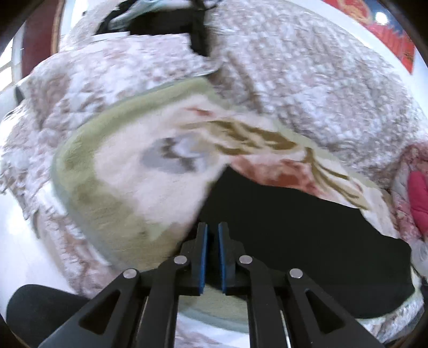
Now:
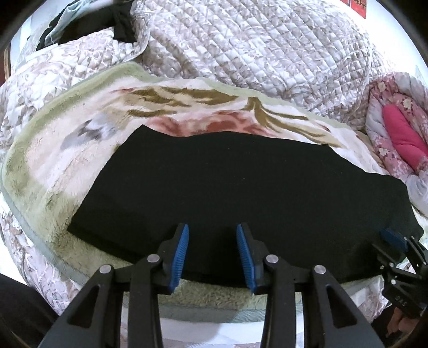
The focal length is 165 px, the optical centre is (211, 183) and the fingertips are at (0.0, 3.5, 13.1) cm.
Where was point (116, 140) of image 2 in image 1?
[208, 176]
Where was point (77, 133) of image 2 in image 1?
[161, 152]
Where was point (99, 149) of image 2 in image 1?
[195, 184]
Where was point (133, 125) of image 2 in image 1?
[220, 162]
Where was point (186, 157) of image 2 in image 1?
[268, 208]
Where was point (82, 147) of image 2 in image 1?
[178, 177]
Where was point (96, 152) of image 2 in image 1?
[193, 186]
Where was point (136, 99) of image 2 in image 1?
[219, 131]
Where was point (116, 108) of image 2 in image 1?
[203, 138]
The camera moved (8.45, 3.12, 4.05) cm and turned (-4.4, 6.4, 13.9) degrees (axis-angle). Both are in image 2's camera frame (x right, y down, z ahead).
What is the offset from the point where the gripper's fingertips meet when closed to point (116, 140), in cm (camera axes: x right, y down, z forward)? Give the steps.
Same point in image 1: (208, 176)
Lens distortion: too large to triangulate
Depth ≈ 17.1 cm
Right of the camera ≈ -11.5 cm
Down from the camera ≈ -5.2 cm
From the fingertips = (right, down, depth) − fingertips = (-11.5, -5.2, 17.1) − (0.0, 3.5, 13.1) = (-11.5, -8.7, 4.0) cm
Between the fingers? no
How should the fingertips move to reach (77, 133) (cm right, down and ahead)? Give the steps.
Same point in image 1: (161, 152)
Lens distortion: too large to triangulate
Depth ≈ 16.2 cm
Right of the camera ≈ -18.4 cm
Down from the camera ≈ -6.9 cm
From the fingertips = (right, down, depth) − fingertips = (-18.4, -6.9, 16.2) − (0.0, 3.5, 13.1) = (-18.4, -10.4, 3.1) cm
Between the fingers? no
